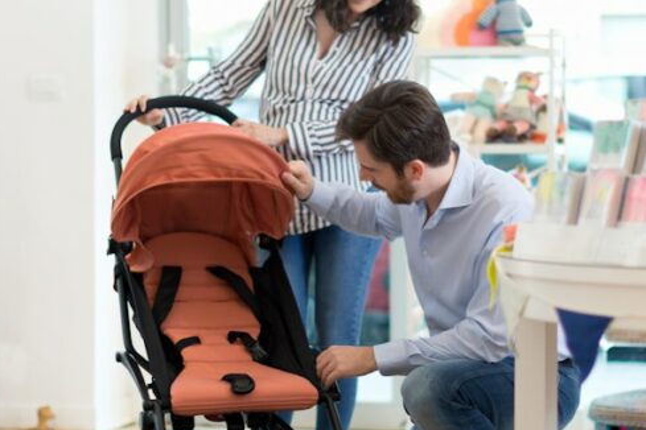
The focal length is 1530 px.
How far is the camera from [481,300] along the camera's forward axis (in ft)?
9.90

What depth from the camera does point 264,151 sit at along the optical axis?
3.11 m

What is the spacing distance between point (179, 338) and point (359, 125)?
0.56 m

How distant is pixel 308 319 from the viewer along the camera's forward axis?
3.93 meters

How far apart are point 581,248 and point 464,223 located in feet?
3.02

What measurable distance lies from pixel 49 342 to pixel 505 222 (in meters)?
2.26

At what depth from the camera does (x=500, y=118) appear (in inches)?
188

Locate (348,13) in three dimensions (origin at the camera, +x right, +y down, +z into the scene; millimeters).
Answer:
(58, -468, 3549)

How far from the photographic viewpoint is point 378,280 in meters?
5.07

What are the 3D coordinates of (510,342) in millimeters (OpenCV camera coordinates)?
(317, 215, 2578)

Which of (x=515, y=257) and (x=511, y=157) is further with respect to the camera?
(x=511, y=157)

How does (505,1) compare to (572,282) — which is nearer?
(572,282)

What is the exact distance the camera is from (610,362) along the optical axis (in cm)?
489

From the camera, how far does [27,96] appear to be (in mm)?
4894

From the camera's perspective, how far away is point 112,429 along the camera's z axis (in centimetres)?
498

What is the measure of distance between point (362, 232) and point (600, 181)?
3.94 feet

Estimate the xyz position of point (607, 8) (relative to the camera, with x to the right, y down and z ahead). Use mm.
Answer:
(906, -660, 4851)

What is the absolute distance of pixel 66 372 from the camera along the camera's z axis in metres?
4.91

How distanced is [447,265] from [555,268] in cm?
93

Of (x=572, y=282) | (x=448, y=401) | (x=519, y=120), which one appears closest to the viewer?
(x=572, y=282)

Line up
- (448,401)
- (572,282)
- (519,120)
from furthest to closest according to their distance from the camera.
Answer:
(519,120), (448,401), (572,282)

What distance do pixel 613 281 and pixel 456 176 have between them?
1.02 m

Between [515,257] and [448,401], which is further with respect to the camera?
[448,401]
